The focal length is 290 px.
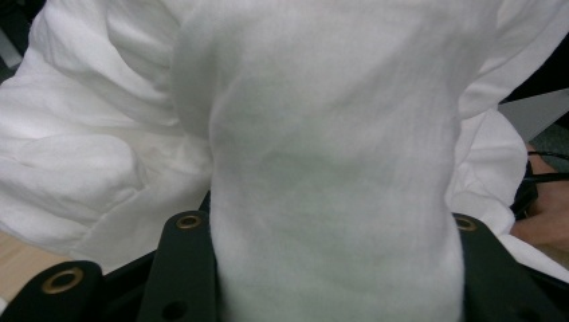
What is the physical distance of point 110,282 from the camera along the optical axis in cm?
6.6

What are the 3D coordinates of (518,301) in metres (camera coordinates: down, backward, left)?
(0.026, -0.054, -0.044)

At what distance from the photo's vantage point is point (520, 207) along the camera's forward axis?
0.762ft

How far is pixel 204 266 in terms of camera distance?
0.206 feet

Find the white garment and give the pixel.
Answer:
(336, 149)

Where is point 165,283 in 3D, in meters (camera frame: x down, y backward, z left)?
(0.024, -0.058, 0.024)

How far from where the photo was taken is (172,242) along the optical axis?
0.231 feet

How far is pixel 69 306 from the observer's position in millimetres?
54

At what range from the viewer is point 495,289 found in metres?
0.057

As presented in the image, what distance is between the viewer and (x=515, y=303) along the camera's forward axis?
0.053 m

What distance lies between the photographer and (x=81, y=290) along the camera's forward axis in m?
0.058
